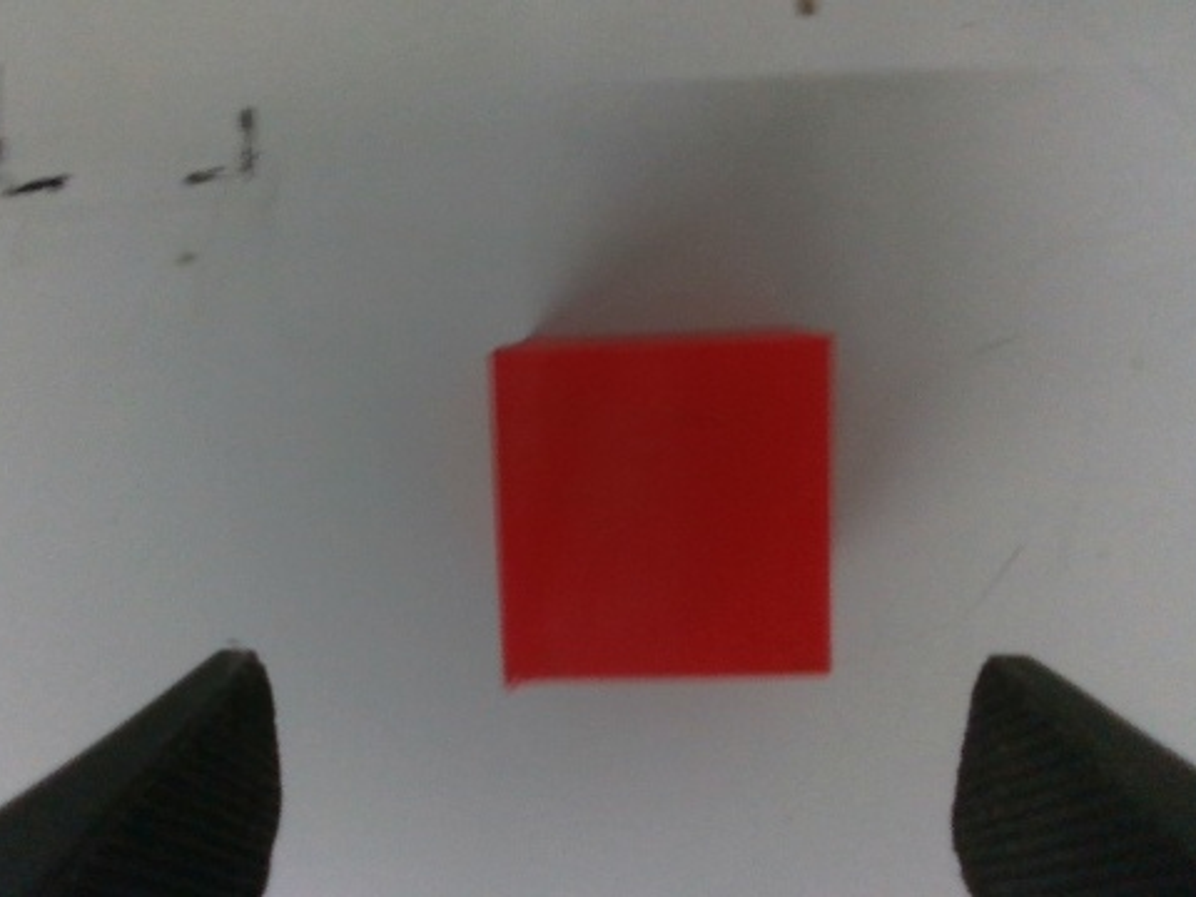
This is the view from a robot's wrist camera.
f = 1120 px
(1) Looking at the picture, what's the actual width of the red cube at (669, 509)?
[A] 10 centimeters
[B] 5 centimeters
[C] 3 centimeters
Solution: B
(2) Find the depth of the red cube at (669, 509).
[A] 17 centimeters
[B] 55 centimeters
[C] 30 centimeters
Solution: A
